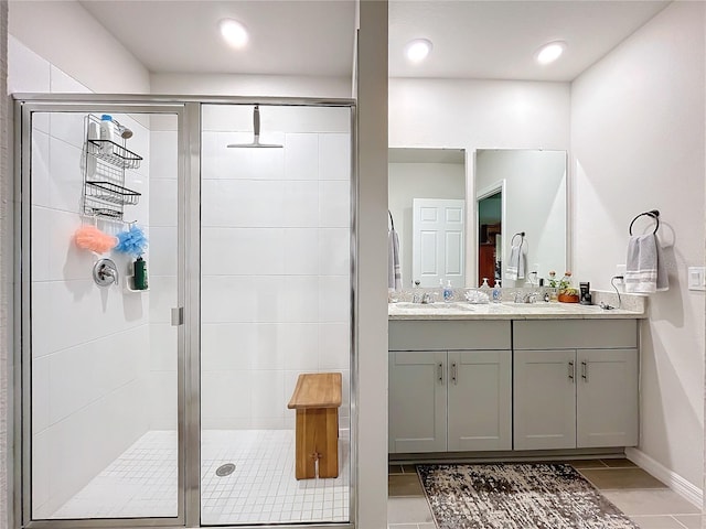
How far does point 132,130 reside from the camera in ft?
5.64

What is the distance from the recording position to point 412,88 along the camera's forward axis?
2781 mm

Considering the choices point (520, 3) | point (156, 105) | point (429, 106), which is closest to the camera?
point (156, 105)

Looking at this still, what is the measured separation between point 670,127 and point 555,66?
933 mm

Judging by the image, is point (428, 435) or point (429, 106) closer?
point (428, 435)

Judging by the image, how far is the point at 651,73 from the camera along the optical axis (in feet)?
7.12

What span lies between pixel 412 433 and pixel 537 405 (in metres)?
0.76

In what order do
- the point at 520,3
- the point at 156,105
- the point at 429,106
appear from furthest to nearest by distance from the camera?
the point at 429,106, the point at 520,3, the point at 156,105

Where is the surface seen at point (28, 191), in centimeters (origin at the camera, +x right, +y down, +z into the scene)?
(-141, -32, 165)

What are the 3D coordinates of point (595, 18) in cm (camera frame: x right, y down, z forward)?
(139, -142, 218)

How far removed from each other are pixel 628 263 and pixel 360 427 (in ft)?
5.84

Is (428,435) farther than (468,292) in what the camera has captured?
No

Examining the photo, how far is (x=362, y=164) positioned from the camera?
163 centimetres

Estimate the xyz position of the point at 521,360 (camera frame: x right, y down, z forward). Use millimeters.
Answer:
(988, 567, 2230)

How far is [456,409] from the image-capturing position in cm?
221

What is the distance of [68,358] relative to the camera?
1.73 meters

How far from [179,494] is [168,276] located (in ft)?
3.21

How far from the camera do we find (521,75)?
2773 mm

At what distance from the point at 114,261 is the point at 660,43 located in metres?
3.10

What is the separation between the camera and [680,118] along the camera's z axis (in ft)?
6.57

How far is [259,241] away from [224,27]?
4.57 ft

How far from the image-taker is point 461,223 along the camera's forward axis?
2816 millimetres

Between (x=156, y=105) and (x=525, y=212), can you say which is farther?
(x=525, y=212)
